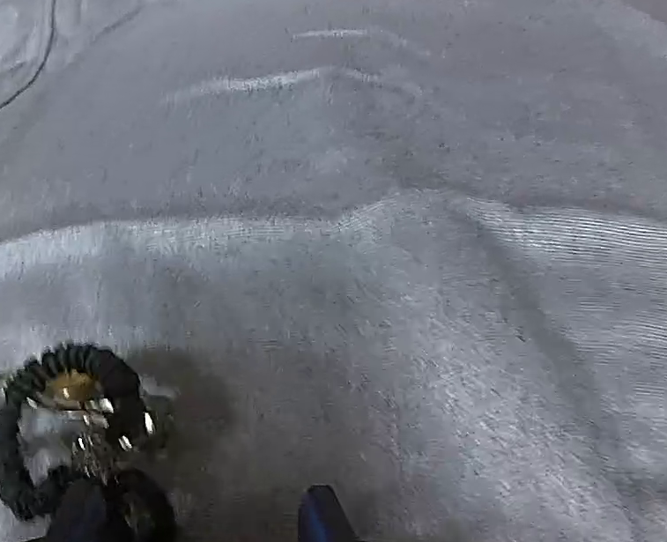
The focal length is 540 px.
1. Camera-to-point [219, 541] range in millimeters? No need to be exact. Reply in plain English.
Around 127 millimeters.
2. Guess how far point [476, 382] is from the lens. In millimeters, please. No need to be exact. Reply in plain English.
Close to 149 millimeters.
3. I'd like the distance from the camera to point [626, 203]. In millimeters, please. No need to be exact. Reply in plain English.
Maybe 198 millimeters.
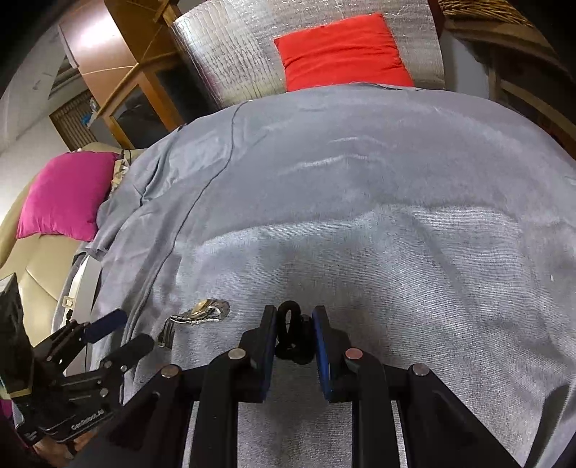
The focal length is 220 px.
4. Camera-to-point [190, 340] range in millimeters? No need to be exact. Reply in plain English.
Around 176 millimeters.
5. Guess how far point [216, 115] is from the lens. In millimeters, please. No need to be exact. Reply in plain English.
Close to 502 millimeters.
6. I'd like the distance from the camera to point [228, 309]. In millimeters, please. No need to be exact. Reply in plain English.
Maybe 182 millimeters.
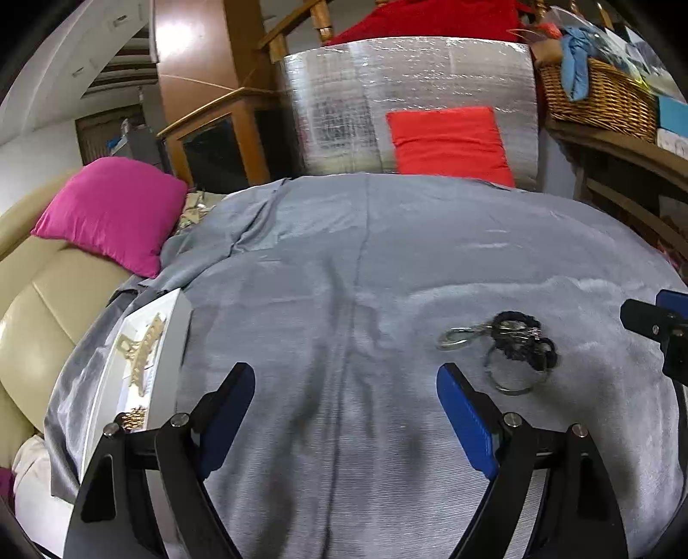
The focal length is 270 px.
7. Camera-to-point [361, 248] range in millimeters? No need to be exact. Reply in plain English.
Around 451 millimeters.
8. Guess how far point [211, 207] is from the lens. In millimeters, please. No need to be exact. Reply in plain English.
Close to 640 millimeters.
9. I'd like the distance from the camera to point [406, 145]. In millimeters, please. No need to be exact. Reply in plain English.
Maybe 777 millimeters.
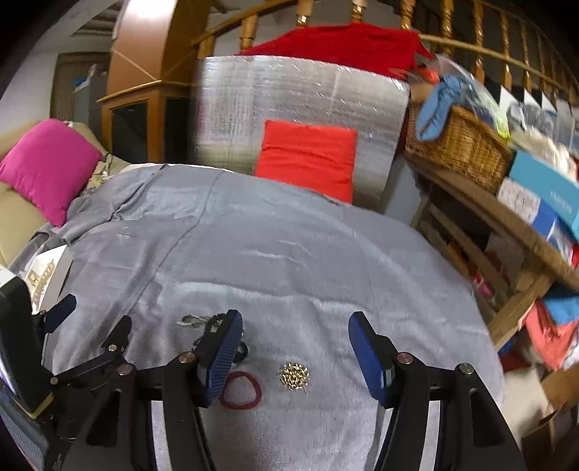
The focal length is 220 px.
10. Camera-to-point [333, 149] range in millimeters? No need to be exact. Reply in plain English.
Around 838 millimeters.
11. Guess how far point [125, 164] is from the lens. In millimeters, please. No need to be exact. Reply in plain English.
Close to 705 millimeters.
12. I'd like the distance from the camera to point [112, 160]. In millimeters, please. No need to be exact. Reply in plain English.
Maybe 643 millimeters.
